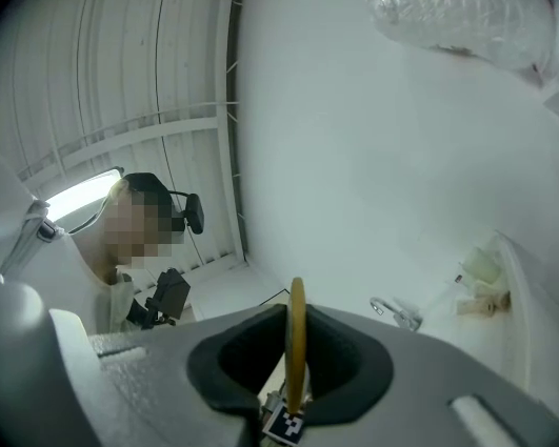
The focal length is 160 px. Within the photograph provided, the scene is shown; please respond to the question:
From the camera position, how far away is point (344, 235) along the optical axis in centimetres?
76.4

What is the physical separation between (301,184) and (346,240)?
1.355 feet

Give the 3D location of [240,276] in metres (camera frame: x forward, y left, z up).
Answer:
(2.203, 0.567, -0.754)

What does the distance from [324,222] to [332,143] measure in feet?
1.363

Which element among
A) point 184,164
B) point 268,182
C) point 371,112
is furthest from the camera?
point 184,164

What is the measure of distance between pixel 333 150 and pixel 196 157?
1359 mm

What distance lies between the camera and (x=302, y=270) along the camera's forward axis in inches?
48.56

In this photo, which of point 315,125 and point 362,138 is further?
point 315,125

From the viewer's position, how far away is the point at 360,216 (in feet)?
2.139

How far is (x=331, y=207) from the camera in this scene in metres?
0.784

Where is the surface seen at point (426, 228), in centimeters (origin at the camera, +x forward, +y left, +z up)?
(42.3, -51.5, -1.8)

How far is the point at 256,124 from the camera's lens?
43.27 inches

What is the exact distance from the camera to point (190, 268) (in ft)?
6.834

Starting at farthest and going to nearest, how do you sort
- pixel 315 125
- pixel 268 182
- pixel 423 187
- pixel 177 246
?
pixel 177 246 → pixel 268 182 → pixel 315 125 → pixel 423 187

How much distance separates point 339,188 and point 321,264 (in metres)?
0.531

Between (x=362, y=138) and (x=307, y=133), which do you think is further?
(x=307, y=133)

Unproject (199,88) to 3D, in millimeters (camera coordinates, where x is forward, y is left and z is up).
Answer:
(1087, 731, 1179)

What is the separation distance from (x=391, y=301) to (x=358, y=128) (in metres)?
0.808

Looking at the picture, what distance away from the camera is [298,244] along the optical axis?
1.151 metres

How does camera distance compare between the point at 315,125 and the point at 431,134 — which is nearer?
the point at 431,134

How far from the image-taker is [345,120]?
0.551 m

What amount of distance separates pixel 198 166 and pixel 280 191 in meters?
0.977

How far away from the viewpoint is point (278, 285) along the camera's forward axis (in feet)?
5.934
